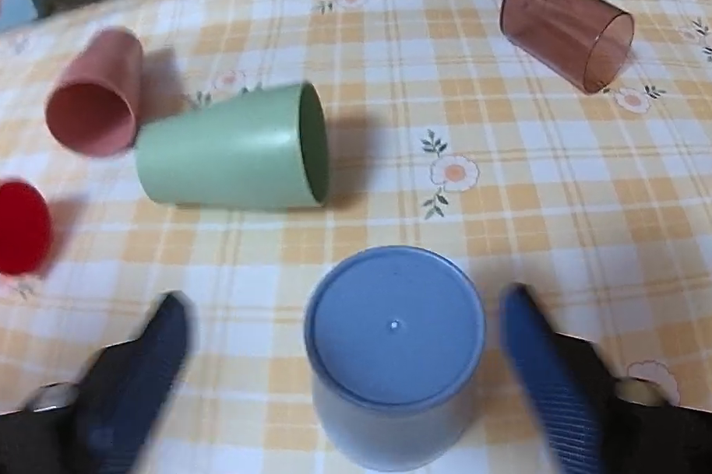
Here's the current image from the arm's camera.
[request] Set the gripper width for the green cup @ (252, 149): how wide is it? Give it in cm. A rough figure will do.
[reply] Something like 6 cm.
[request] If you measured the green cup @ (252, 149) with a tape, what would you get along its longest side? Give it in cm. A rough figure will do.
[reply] Around 12 cm long.
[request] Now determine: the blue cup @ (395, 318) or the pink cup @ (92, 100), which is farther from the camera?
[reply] the pink cup
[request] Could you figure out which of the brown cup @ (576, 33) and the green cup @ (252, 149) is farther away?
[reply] the brown cup
